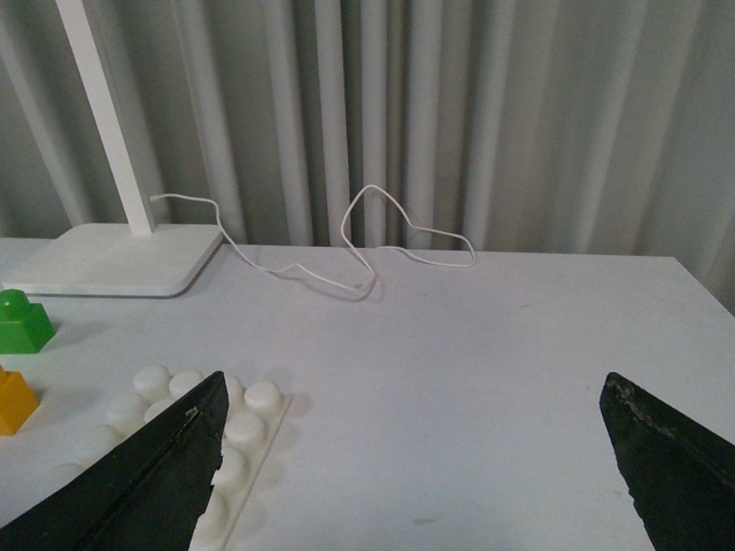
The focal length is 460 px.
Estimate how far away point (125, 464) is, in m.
0.070
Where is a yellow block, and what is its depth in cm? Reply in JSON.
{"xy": [18, 402], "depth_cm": 35.0}
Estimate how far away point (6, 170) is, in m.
0.645
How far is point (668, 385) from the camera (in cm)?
37.9
